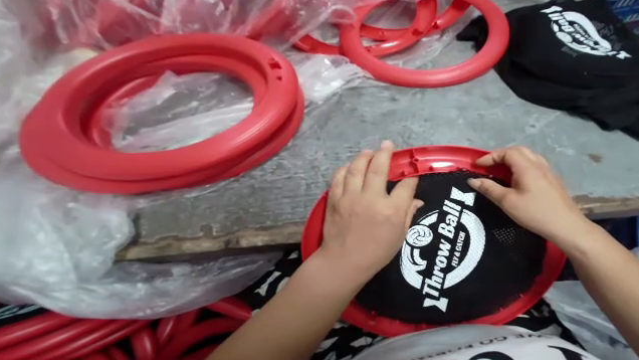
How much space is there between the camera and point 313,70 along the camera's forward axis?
0.513 meters

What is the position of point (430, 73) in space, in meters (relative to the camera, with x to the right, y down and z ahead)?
(0.174, -0.224, 0.464)

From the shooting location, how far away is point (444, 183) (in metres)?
0.324

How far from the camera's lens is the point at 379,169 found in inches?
11.85

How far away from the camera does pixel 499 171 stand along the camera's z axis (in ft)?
1.038

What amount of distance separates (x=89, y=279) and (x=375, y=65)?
49.3 centimetres

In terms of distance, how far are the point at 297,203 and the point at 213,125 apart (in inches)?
7.73

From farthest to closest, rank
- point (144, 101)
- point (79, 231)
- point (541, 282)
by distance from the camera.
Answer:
point (144, 101), point (79, 231), point (541, 282)

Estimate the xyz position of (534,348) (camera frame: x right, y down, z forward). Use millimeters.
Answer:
(144, 152, 196)

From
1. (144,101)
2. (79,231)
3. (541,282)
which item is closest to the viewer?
(541,282)

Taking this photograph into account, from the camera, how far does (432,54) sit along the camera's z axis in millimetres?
505

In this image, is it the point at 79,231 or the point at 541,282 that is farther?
the point at 79,231

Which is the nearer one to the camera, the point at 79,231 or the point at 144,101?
the point at 79,231

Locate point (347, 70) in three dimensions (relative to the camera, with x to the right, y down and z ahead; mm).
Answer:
(45, -228, 490)

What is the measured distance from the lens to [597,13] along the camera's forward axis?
3.017ft

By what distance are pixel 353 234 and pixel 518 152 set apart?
0.192 meters

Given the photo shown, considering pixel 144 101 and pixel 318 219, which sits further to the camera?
pixel 144 101

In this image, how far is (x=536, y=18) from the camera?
40.9 cm

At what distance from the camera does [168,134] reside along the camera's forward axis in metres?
0.499

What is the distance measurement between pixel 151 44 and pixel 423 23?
16.42 inches

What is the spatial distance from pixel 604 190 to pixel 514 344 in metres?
0.280

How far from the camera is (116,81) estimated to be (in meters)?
0.501

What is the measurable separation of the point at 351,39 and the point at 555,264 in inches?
21.19
